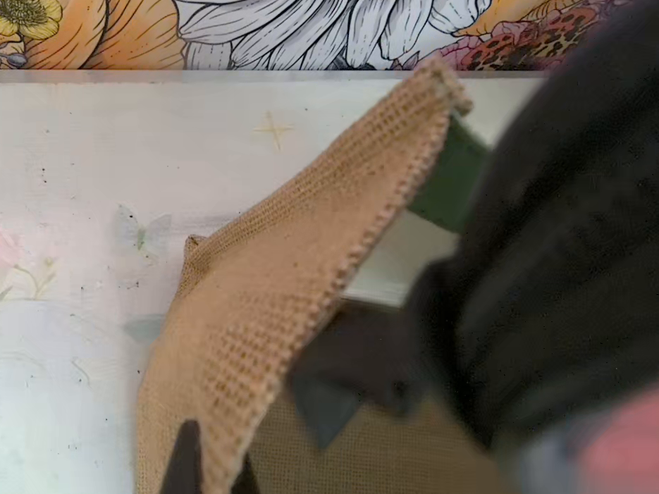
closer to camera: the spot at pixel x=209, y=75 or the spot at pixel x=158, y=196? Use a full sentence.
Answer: The nearer to the camera, of the spot at pixel x=209, y=75 and the spot at pixel x=158, y=196, is the spot at pixel x=158, y=196.
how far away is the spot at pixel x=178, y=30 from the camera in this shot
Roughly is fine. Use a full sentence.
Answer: The distance between the lens and the spot at pixel x=178, y=30 is 36 cm.
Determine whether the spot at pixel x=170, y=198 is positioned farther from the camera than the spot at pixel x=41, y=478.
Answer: Yep
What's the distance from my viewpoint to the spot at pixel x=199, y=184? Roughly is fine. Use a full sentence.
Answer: The image puts the spot at pixel x=199, y=184 at a depth of 35 cm.
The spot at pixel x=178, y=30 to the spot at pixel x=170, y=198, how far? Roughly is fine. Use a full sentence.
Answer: Going straight from the spot at pixel x=178, y=30 to the spot at pixel x=170, y=198 covers 14 cm.
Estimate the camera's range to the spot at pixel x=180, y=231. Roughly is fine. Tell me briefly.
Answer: The spot at pixel x=180, y=231 sits 33 cm from the camera.
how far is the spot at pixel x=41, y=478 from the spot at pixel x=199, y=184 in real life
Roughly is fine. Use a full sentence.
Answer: Measured in 3D, the distance from the spot at pixel x=199, y=184 to the spot at pixel x=41, y=478 is 20 cm.
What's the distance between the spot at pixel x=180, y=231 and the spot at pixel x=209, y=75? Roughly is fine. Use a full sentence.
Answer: Measured point to point, the spot at pixel x=180, y=231 and the spot at pixel x=209, y=75 are 15 cm apart.
